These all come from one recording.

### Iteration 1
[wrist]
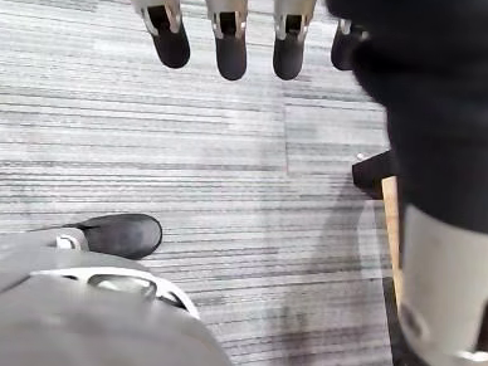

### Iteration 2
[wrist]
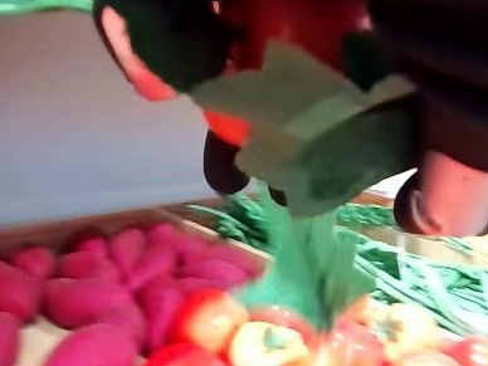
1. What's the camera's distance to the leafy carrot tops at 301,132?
8.7 cm
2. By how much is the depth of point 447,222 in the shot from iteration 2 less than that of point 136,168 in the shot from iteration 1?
51.6 cm
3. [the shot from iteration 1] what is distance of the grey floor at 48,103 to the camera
60.7 cm
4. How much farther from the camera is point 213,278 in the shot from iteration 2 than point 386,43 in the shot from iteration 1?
37.0 cm
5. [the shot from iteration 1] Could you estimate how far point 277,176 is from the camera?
65.8 cm
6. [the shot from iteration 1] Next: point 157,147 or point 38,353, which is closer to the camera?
point 38,353
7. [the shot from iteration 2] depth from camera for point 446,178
8.2 cm
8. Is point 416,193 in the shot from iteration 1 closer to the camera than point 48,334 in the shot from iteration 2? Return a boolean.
true
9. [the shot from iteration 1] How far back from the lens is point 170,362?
17.6 cm
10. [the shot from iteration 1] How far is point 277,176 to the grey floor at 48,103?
37.9 cm
